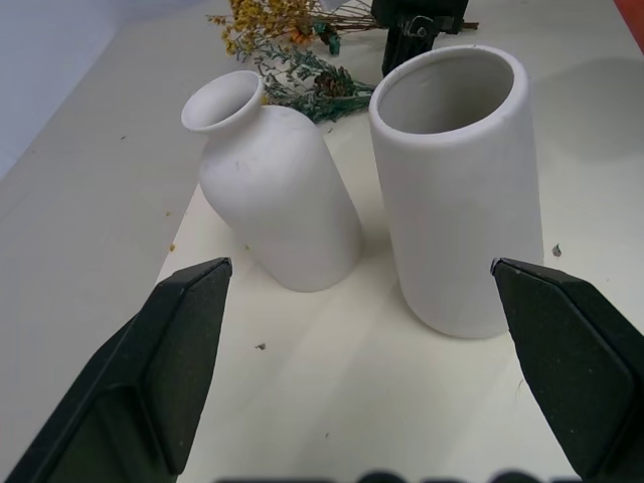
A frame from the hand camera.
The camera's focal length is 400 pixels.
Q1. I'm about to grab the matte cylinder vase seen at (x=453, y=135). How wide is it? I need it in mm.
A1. That'd be about 60 millimeters.

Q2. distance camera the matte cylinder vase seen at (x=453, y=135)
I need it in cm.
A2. The matte cylinder vase seen at (x=453, y=135) sits about 12.8 centimeters away.

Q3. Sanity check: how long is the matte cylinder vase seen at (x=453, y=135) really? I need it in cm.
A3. 13.8 centimeters or so.

